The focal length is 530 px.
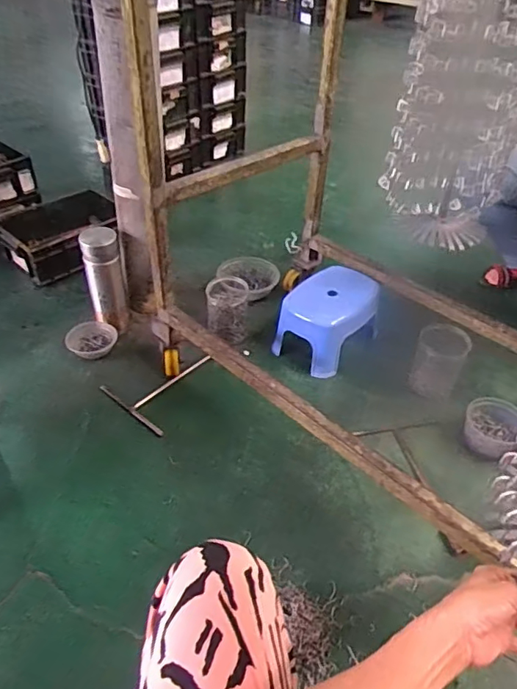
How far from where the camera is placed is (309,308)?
1227 millimetres

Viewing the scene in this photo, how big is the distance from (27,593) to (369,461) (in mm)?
571

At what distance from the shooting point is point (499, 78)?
891 millimetres

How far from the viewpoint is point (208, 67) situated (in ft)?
6.685

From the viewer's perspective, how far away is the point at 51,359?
1221 millimetres

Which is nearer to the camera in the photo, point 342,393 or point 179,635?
point 179,635

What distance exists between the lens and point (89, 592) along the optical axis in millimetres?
819

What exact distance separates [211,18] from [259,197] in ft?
2.251

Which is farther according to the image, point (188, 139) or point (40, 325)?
point (188, 139)

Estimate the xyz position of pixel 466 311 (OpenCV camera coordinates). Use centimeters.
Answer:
(45.5, -7.1, 116.3)

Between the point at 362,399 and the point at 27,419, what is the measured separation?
0.716 m

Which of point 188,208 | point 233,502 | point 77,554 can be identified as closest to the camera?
point 77,554

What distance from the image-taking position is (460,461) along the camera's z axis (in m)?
1.042

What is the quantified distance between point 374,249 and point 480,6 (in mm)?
961

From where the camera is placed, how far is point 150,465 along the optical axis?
39.19 inches

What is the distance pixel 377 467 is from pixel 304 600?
22.8 centimetres

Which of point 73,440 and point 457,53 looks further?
point 73,440

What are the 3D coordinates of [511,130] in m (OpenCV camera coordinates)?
(0.464, -0.392, 0.982)

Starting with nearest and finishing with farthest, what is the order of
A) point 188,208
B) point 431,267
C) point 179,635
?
point 179,635
point 431,267
point 188,208

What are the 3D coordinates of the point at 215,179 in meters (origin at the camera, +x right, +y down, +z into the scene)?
(-0.087, -0.334, 1.075)

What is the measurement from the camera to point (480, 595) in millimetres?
471

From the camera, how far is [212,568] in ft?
1.505

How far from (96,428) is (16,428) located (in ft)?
0.542
